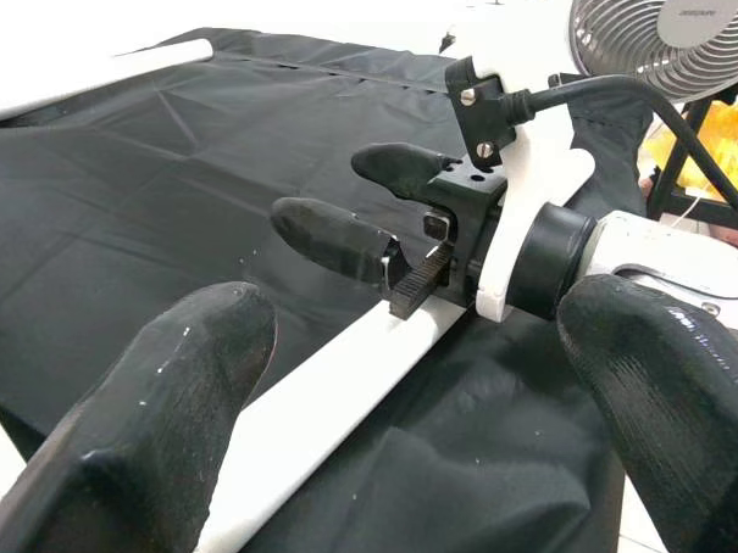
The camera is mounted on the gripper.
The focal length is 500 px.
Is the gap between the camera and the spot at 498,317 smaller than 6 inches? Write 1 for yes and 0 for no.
0
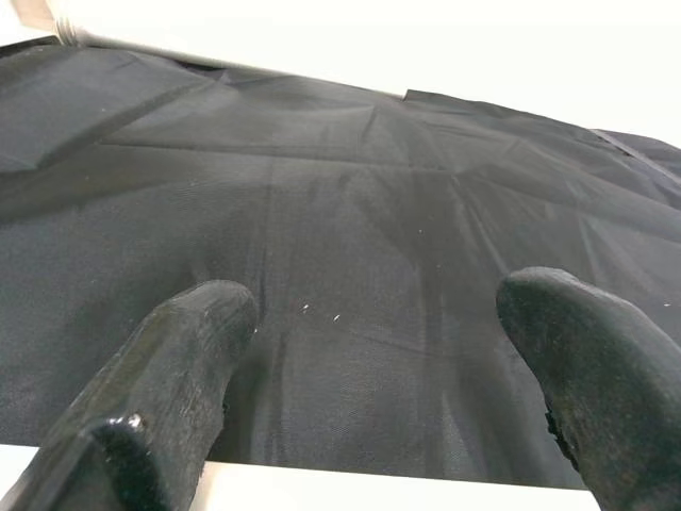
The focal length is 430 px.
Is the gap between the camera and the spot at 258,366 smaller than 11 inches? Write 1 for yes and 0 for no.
1
